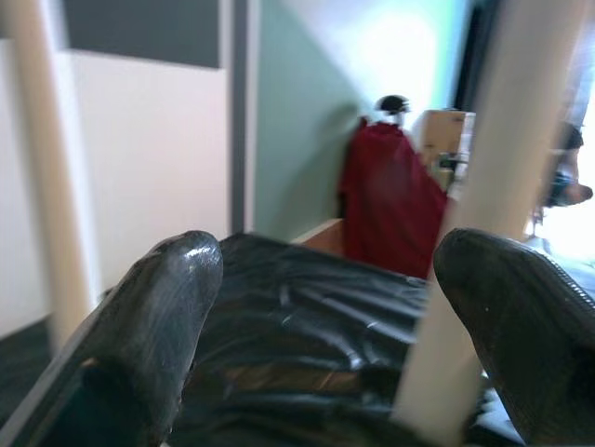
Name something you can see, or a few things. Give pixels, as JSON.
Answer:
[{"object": "white leg", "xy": [482, 224]}]

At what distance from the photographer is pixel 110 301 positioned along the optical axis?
0.06 meters

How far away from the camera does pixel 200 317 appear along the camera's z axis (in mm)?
83

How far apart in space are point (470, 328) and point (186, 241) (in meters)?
0.07

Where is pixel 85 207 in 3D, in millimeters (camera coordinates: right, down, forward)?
(-144, -8, 248)

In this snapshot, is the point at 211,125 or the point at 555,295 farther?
the point at 211,125

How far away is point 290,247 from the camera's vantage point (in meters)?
0.87

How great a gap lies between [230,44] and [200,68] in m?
0.10

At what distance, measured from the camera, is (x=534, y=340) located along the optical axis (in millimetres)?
67

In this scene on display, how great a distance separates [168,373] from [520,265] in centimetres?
6.8

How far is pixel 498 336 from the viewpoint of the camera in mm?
76

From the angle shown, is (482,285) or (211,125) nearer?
(482,285)

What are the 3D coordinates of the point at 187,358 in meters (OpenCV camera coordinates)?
(-0.024, 0.028, 0.077)

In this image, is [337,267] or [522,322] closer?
[522,322]

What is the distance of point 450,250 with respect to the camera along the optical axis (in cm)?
9.4

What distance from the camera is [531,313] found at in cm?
6.7

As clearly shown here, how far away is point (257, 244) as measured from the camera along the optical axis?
885 millimetres

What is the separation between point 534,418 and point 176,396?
0.215ft
